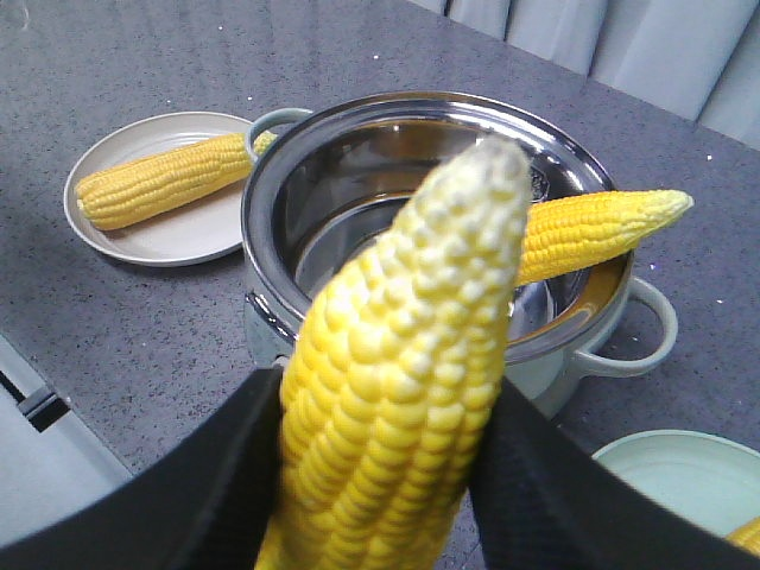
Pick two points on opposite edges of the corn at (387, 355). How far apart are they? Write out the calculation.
Real size: about 3.7 cm
Endpoints: (297, 341), (501, 373)
Size in pixels = sqrt((501 - 297)^2 + (373 - 341)^2) = 206 px
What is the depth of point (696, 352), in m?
0.466
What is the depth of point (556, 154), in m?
0.407
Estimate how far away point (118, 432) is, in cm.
40.3
